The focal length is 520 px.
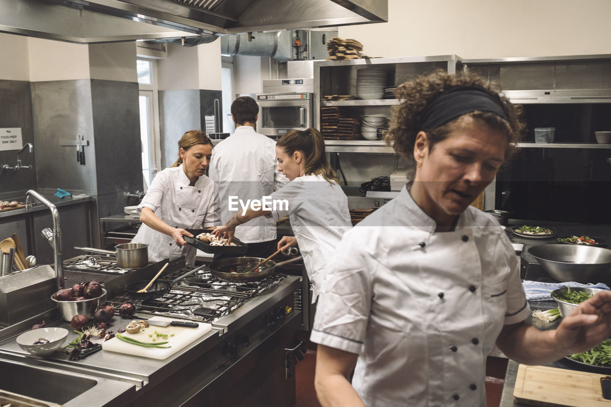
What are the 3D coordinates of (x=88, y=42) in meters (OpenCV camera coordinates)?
(-1.19, -0.88, 2.87)

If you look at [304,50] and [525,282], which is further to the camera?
[304,50]

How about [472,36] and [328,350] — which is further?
[472,36]

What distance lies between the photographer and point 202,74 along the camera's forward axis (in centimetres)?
620

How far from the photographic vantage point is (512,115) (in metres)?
1.15

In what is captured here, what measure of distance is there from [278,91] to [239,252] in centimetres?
252

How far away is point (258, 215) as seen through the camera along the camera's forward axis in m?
3.24

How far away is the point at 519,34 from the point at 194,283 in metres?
3.63

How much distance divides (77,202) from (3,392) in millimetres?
3541

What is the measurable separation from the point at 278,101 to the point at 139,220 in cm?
166

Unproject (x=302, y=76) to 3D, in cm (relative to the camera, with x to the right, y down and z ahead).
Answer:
(-3, -127, 521)

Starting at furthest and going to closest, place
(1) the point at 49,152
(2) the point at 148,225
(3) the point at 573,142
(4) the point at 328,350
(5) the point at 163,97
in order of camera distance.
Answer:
(5) the point at 163,97, (1) the point at 49,152, (3) the point at 573,142, (2) the point at 148,225, (4) the point at 328,350

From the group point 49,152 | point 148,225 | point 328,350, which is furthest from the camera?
point 49,152

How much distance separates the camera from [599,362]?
5.39 feet

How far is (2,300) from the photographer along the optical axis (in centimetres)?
201

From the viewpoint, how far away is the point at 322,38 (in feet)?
21.7

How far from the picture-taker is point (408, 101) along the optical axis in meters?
1.16

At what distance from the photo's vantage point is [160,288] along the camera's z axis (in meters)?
2.54

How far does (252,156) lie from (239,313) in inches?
81.0

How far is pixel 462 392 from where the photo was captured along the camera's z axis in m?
1.16

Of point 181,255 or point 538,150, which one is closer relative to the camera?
point 181,255

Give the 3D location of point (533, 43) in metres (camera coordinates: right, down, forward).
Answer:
(1.97, -1.39, 4.54)

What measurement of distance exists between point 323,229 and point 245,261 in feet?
1.61
